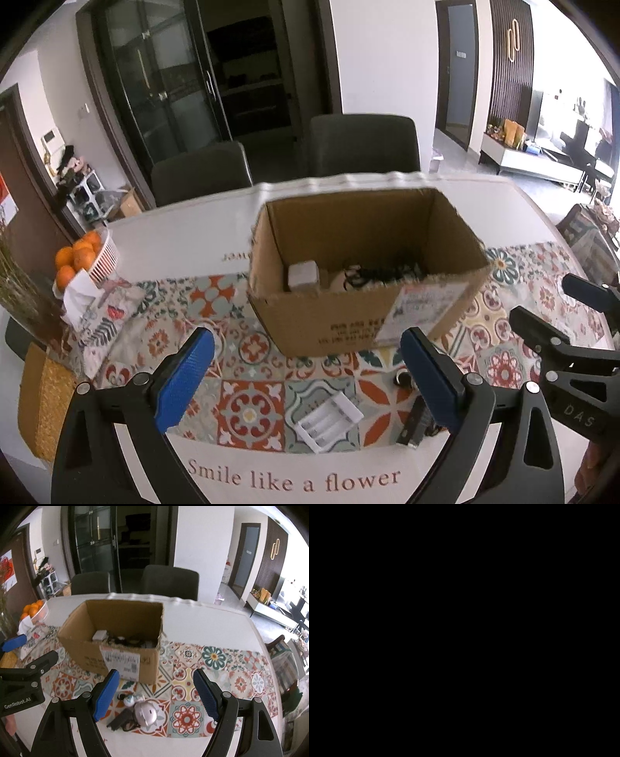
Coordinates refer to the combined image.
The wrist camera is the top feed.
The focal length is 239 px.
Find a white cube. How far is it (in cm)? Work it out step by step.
Position in the image: (303, 274)
Edges: (287, 277), (318, 272)
Span in pixels = √((318 − 287)² + (277 − 272)²) = 31 px
Actual span ≈ 4.7 cm
Depth = focal length × actual span ÷ span in pixels = 239 × 4.7 ÷ 31 = 36.2 cm
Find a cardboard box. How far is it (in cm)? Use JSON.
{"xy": [364, 310], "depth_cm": 21.1}
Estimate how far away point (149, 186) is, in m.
1.533
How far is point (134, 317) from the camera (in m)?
0.385
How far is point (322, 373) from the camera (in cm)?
29.2
